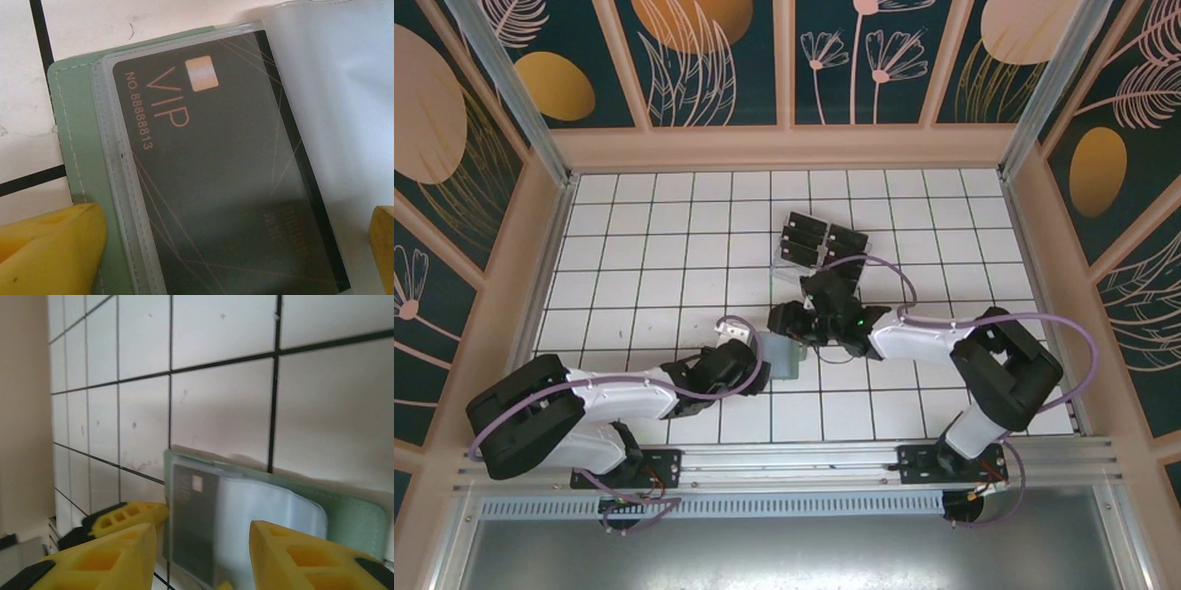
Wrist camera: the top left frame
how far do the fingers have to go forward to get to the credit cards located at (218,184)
About 8 mm
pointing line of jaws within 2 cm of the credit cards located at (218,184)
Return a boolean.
True
